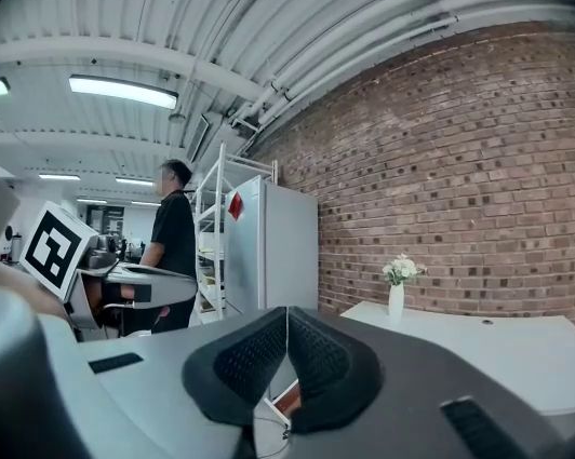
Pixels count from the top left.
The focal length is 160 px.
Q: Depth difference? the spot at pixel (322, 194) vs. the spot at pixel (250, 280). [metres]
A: Roughly 0.41 m farther from the camera.
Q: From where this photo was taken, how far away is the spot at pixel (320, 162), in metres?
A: Its depth is about 1.36 m.
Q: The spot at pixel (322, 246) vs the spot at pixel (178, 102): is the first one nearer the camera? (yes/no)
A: Yes.
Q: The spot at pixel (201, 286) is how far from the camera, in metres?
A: Its depth is about 1.72 m.
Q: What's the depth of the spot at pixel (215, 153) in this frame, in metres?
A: I'd say 2.51 m.
